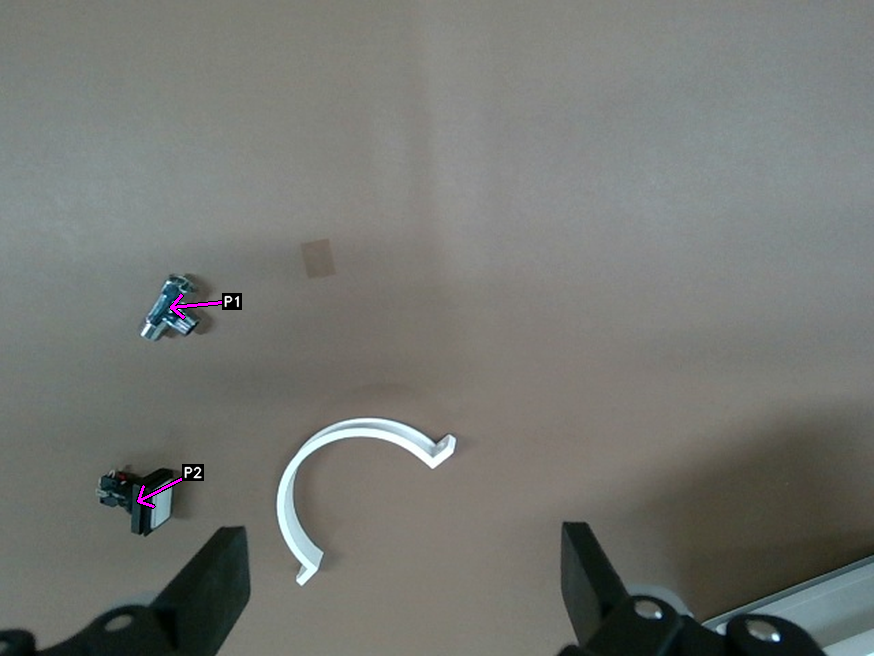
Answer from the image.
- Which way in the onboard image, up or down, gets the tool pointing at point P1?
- Up.
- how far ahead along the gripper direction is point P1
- 27.1 cm.
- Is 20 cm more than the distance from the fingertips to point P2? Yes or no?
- No.
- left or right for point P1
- Left.
